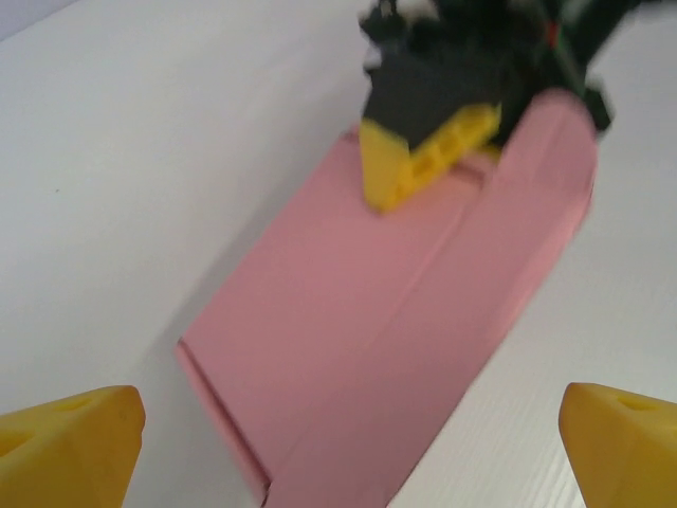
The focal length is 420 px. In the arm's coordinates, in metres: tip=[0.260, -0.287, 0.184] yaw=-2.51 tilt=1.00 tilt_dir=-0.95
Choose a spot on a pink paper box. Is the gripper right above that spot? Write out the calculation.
Pink paper box: at (336, 349)
Where the gripper would land: (342, 443)
Gap right in the picture ≈ -0.002 m
Gap up in the picture ≈ 0.035 m
Picture right, in the arm's axes = (cos(yaw), sin(yaw)) = (cos(-2.51), sin(-2.51)) = (-0.807, -0.590)
Picture up, in the arm's axes = (-sin(yaw), cos(yaw)) = (0.590, -0.807)
Move = gap right · picture right + gap up · picture up = -0.002 · (-0.807, -0.590) + 0.035 · (0.590, -0.807) = (0.022, -0.027) m
Goal = tip + move = (0.260, -0.287) + (0.022, -0.027) = (0.282, -0.314) m
Length of the move = √(0.022² + (-0.027)²) = 0.035 m
Lined up (within 0.02 m)? 0.035 ≥ 0.02, so no
